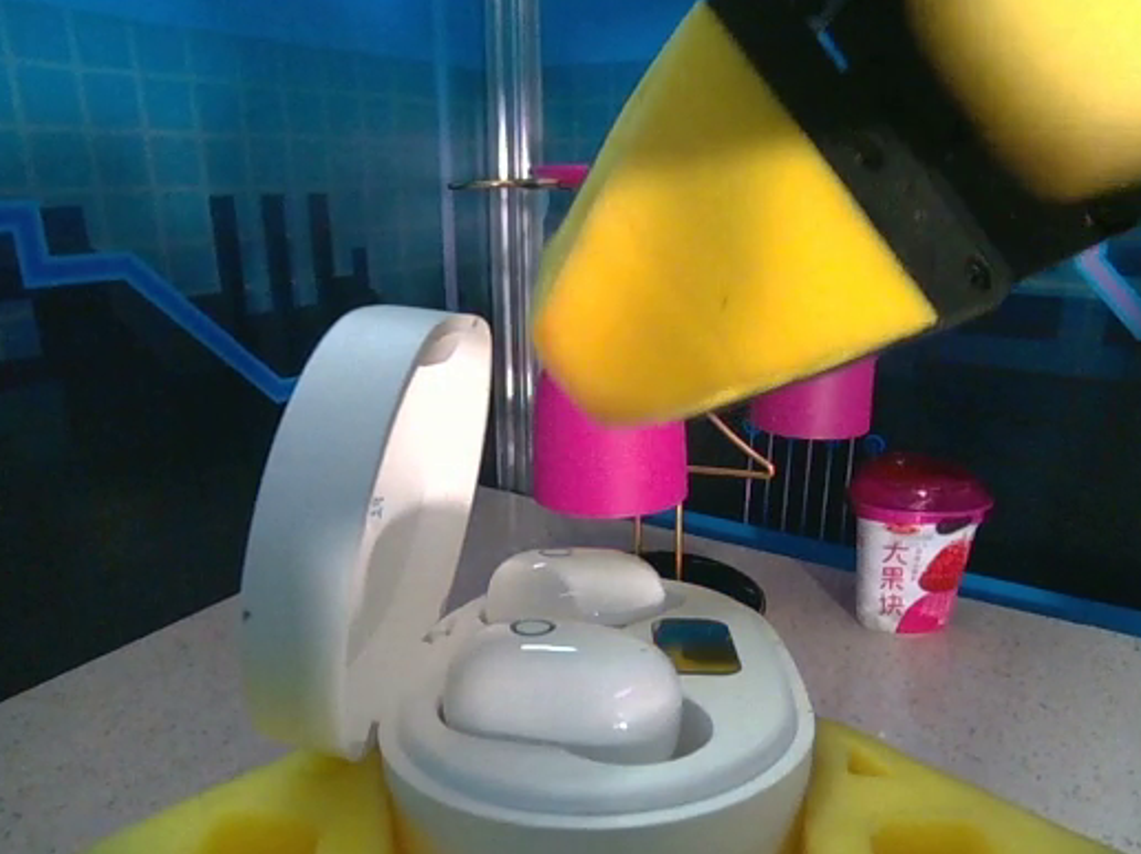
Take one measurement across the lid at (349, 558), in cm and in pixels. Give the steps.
Real span ≈ 4.5 cm
Opposite edges: (304, 747), (410, 310)
Apparent span = √((410 - 304)² + (747 - 310)²) = 450 px
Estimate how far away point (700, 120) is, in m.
0.12
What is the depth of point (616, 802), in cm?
7.2
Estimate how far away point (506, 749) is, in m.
0.08
